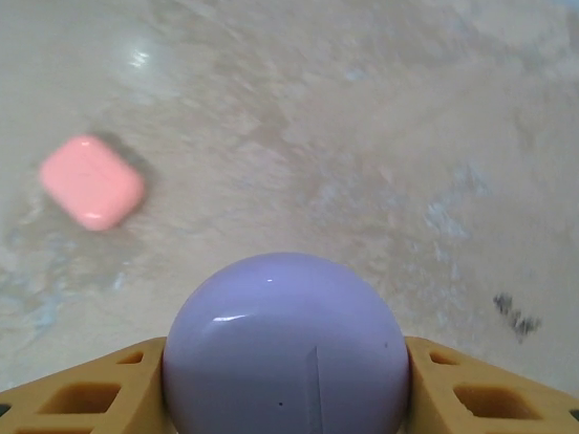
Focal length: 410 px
The point at (74,250) is how far from the camera? [millimeters]
248 mm.
Hey, which is nearer the camera, the point at (476,207) or the point at (426,387)?
The point at (426,387).
Give me the depth of the point at (6,86). [millimeters]
279 mm.
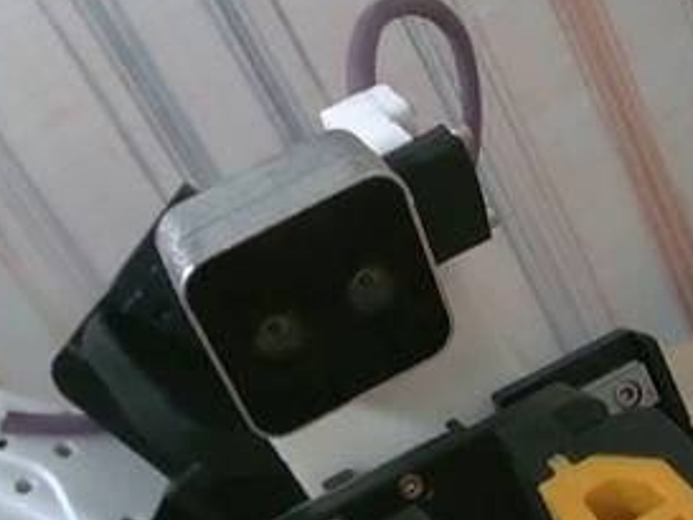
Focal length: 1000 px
The point at (49,206) is how far from the camera? [millimeters]
701 mm.
Hey, which is nearer the camera, the point at (679,260) or the point at (298,54)?
The point at (298,54).
Give me the depth of the point at (244,148). [millimeters]
718 mm.
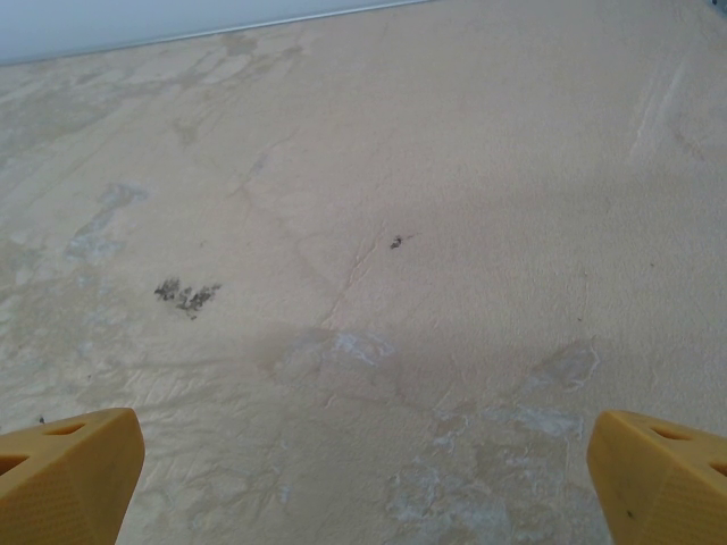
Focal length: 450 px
The point at (443,109) is how far from the camera? [millimeters]
266 mm.
Hey, which is nearer the camera, the point at (467,187) or the point at (202,497)?
The point at (202,497).
Give me the depth of the point at (381,214). [millimeters]
220 mm.
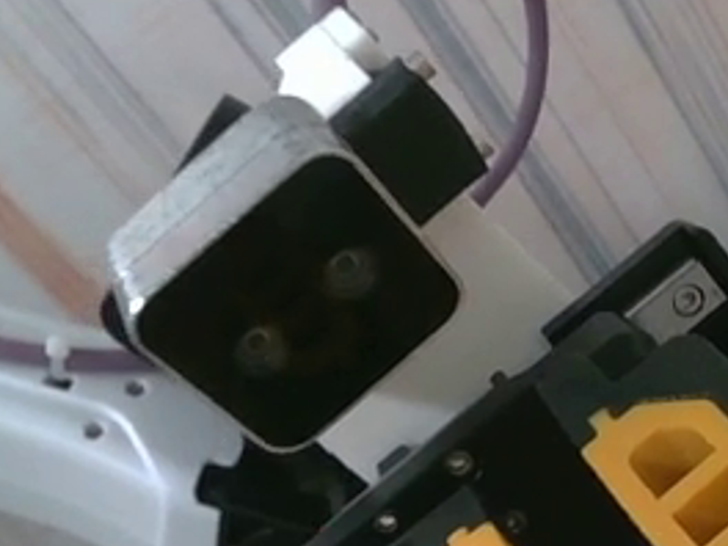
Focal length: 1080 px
The point at (114,95) is how far from the camera? [millimeters]
686 mm.
Hey, which is nearer the camera, the point at (249,332) or the point at (624,1)?
The point at (249,332).
Give me the depth of the point at (663,51). [millimeters]
718 mm.
